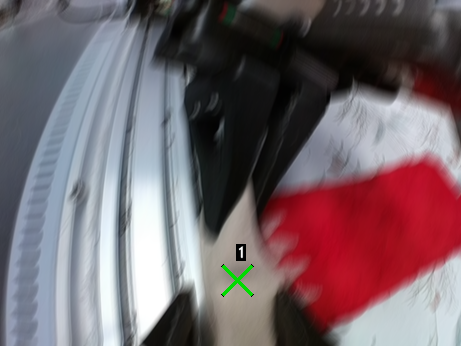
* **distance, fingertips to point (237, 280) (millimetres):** 9
